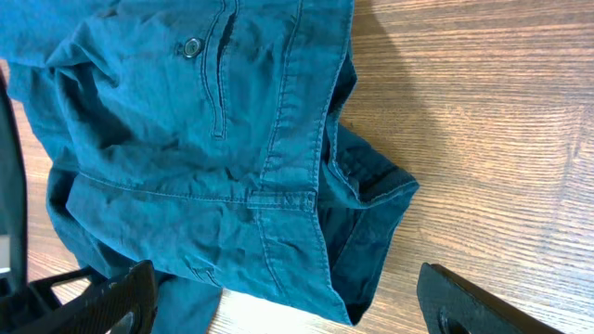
Query: Looking at this photo, is pixel <198, 300> or pixel <510, 221> farther from where the picture was taken?
Result: Pixel <198, 300>.
Query: Work out how far pixel <399, 50> is from the camera's viewpoint. A rough figure will do. Don't use digits.
Result: Twenty centimetres.
Query: Does pixel <29, 143> or pixel <380, 100> sit farther from the camera?
Result: Pixel <29, 143>.
Query: Estimate the distance that separates pixel <510, 221> and pixel <458, 192>. A rough figure will do. Don't use digits.
Result: Four centimetres.
